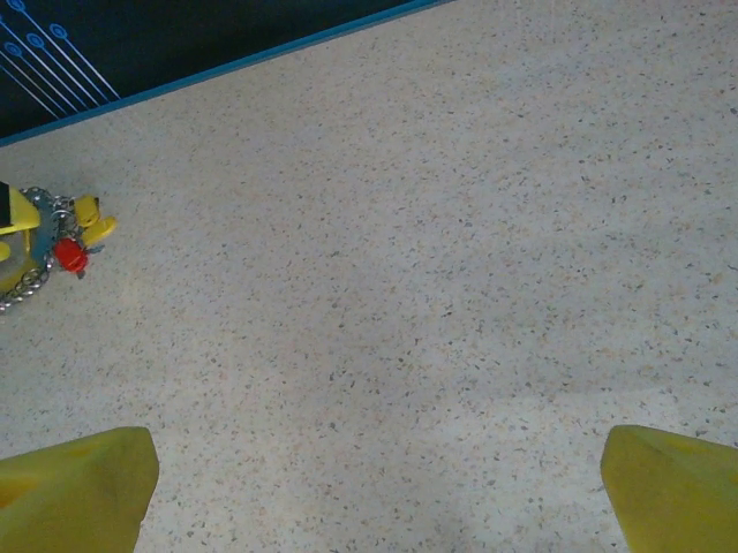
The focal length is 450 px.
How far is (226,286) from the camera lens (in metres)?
0.365

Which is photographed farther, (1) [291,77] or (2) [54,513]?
(1) [291,77]

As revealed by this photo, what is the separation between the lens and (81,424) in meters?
0.345

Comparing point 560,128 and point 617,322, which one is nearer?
point 617,322

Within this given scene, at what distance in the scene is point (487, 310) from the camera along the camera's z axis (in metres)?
0.285

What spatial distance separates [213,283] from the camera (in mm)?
371

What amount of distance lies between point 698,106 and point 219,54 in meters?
0.509

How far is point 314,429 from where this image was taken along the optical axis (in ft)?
0.932

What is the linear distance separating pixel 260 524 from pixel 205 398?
9.7cm

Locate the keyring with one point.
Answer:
(43, 248)

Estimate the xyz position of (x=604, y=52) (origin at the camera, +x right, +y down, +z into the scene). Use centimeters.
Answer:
(18.7, -18.3, 35.7)

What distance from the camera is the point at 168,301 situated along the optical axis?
37.8 cm

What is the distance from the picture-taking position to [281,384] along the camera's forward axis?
1.005ft

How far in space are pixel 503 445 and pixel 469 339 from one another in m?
0.065

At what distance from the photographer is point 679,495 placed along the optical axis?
0.234 ft

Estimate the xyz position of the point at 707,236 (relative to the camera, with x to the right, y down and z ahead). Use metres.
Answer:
(0.198, -0.026, 0.263)

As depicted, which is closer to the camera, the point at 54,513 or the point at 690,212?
the point at 54,513

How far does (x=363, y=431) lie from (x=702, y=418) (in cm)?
17.8
